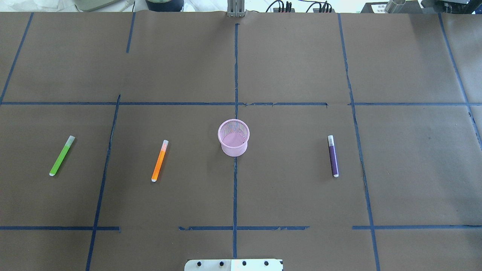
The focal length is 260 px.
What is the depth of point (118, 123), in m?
0.864
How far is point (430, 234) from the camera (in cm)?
75.6
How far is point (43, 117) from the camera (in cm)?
87.5
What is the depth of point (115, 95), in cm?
90.0
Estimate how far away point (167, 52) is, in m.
0.972
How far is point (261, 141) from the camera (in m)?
0.853
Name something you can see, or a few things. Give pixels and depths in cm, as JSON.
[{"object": "steel cup", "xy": [391, 7], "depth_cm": 108.1}, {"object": "blue pot with lid", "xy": [159, 5], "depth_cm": 109.9}, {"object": "aluminium frame post", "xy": [235, 8], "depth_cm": 99.0}, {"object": "purple highlighter pen", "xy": [333, 160], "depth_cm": 82.4}]
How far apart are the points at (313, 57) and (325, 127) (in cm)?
28.2
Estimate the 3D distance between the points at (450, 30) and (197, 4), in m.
1.042
